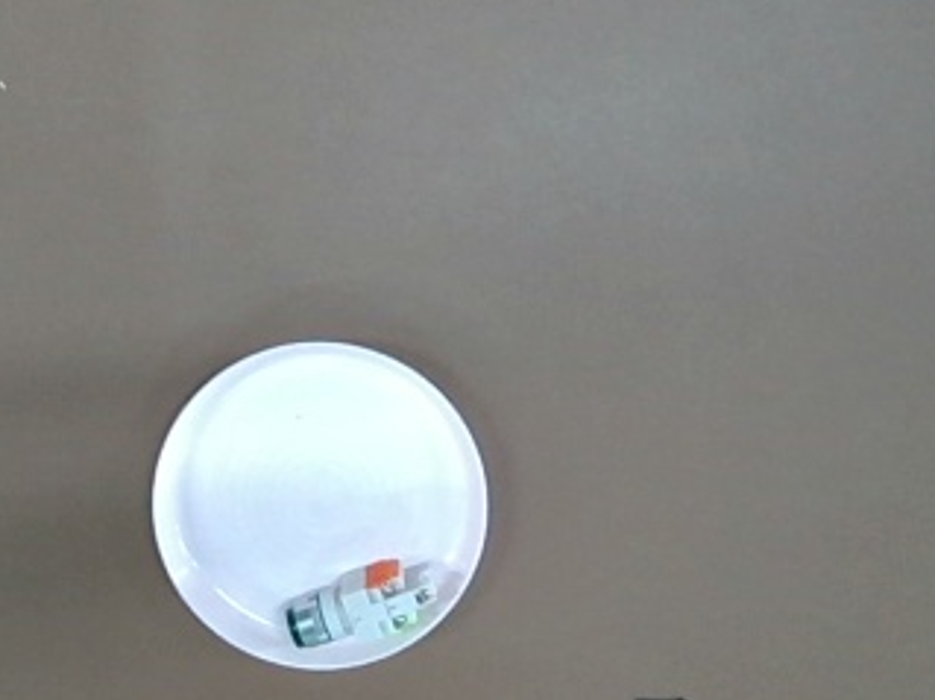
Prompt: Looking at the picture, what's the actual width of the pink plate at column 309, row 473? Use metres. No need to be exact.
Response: It's about 0.18 m across.

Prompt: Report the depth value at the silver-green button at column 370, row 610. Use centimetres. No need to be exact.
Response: It's roughly 61 cm from the lens.

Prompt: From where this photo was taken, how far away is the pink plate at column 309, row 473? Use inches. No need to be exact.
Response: Roughly 25 in.

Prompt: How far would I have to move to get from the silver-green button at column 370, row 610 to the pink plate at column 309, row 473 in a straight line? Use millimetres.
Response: Straight line: 82 mm.

